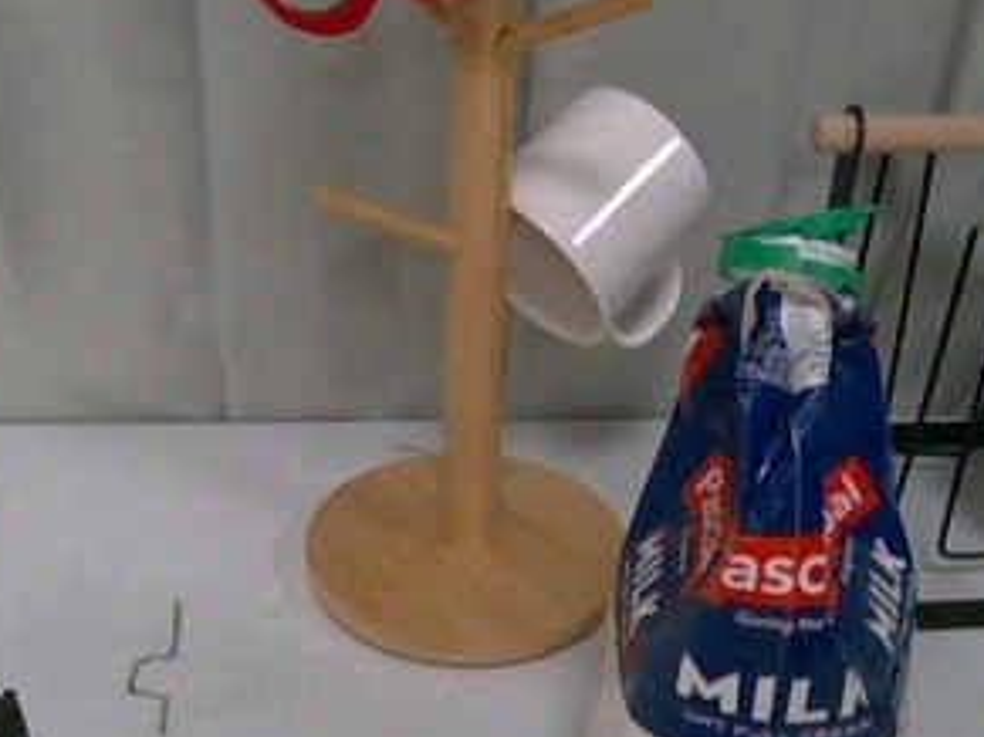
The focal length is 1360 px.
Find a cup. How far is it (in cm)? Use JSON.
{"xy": [606, 184], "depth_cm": 47.0}
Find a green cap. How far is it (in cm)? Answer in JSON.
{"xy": [799, 241], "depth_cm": 29.4}
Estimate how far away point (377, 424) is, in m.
0.63
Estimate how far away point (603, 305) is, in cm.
47.2
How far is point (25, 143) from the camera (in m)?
0.53
